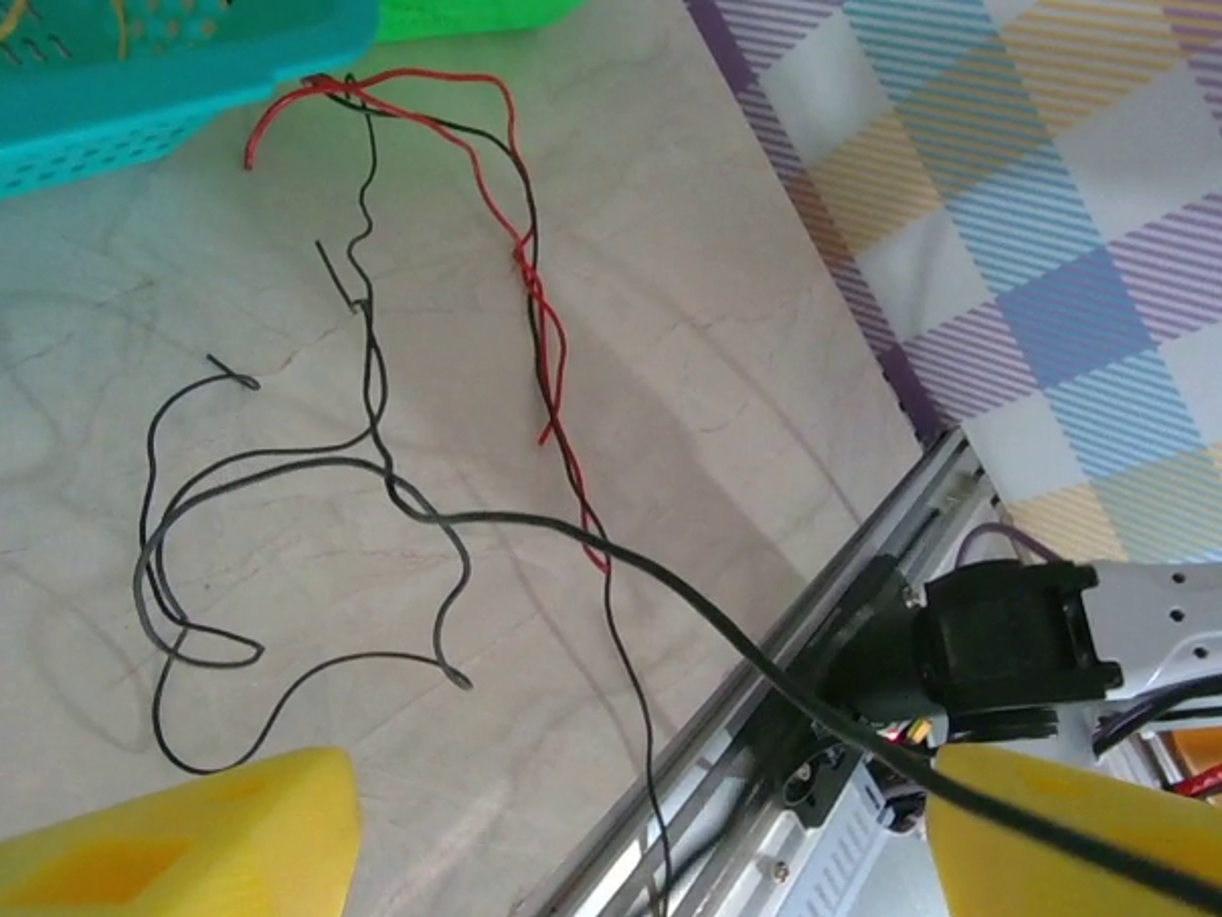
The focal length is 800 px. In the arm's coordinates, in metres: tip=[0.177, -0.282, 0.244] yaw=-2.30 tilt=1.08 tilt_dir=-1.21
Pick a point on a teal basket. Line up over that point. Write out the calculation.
Teal basket: at (88, 110)
Going straight down, the gripper lands at: (168, 839)
Offset right in the image ≈ -0.079 m
Offset up in the image ≈ 0.159 m
Image right, in the arm's axes = (cos(yaw), sin(yaw)) = (cos(-2.30), sin(-2.30)) = (-0.666, -0.746)
Image up, in the arm's axes = (-sin(yaw), cos(yaw)) = (0.746, -0.666)
Move = offset right * image right + offset up * image up = -0.079 * (-0.666, -0.746) + 0.159 * (0.746, -0.666) = (0.171, -0.047) m
Goal = tip + move = (0.177, -0.282) + (0.171, -0.047) = (0.348, -0.329) m
Length of the move = sqrt(0.171^2 + (-0.047)^2) = 0.177 m
Lined up before the move (within 0.02 m)? 0.177 >= 0.02, so no
